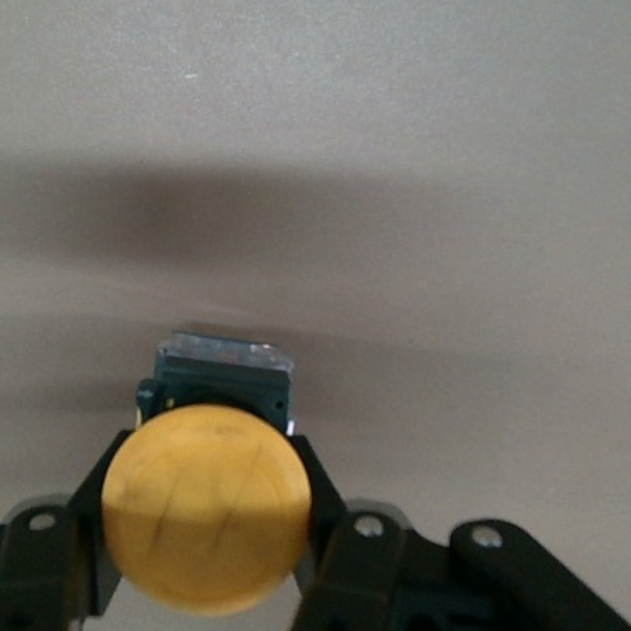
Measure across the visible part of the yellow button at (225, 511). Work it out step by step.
Real size ≈ 3.7 cm
Opposite edges: (104, 496), (308, 522)
Size in the image = √((308 - 104)² + (522 - 496)²) = 206 px
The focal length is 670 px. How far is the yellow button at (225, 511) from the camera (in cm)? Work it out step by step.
Distance from the camera = focal length × real size / size in the image = 670 × 3.7 / 206 = 12.0 cm
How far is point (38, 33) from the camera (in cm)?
20.1
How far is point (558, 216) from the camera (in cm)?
21.8
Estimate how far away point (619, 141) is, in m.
0.215
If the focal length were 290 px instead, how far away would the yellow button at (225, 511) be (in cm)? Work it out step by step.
Distance from the camera = focal length × real size / size in the image = 290 × 3.7 / 206 = 5.2 cm
